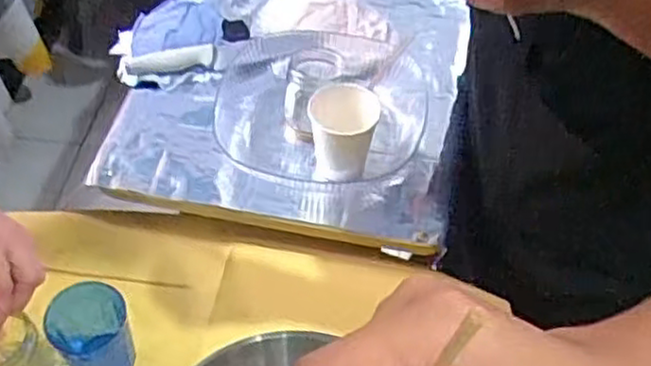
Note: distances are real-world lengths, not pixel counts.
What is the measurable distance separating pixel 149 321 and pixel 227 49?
0.36 meters

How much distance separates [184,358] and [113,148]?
0.26 m

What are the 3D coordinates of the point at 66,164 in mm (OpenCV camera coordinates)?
(-622, -46, 1727)

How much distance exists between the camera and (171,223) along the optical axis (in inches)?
31.63

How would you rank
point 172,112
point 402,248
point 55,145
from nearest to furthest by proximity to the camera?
1. point 402,248
2. point 172,112
3. point 55,145

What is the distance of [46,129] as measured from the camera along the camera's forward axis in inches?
65.70

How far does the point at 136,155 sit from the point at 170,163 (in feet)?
0.14

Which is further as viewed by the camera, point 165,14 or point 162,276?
point 165,14

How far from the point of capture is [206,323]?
733mm

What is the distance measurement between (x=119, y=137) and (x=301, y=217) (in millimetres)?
235

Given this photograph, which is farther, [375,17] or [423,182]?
[375,17]

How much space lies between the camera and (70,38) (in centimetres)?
192.3

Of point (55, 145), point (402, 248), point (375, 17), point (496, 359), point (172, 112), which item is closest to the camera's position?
point (496, 359)

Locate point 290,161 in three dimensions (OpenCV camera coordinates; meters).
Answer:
(-0.039, -0.025, 0.824)

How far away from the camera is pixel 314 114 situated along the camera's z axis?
2.379 feet

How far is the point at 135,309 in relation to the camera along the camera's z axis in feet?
2.39

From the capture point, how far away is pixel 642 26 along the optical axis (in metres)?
0.49

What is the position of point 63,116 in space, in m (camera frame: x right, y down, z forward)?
(-0.704, -0.178, 1.933)

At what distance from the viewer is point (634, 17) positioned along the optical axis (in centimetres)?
48.9

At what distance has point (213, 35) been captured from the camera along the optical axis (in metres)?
0.92

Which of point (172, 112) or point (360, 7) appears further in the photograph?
point (360, 7)

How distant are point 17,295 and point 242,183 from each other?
0.840 ft

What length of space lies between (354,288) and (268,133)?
200 mm
